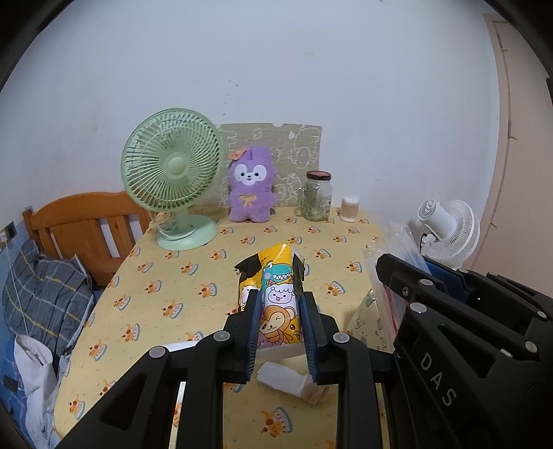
Looking at the spot at x=195, y=83 and the spot at x=375, y=290, what sits nearer the lens is the spot at x=375, y=290.
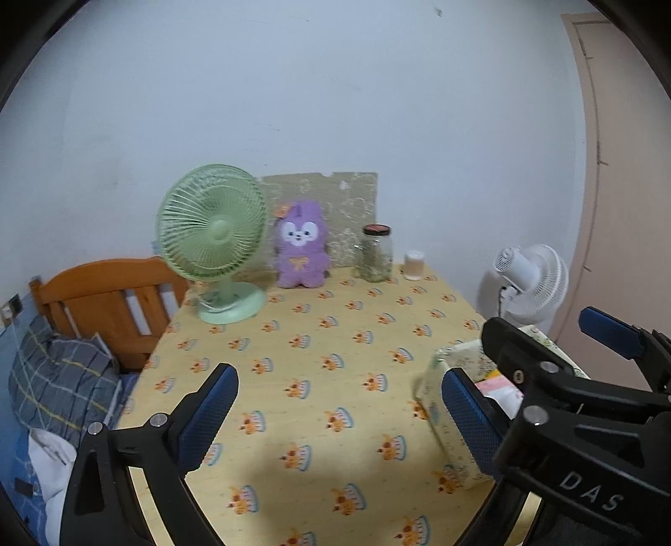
Looking at the spot at x=332, y=171 and the spot at x=196, y=237, what sits nearer the lens is the spot at x=196, y=237.
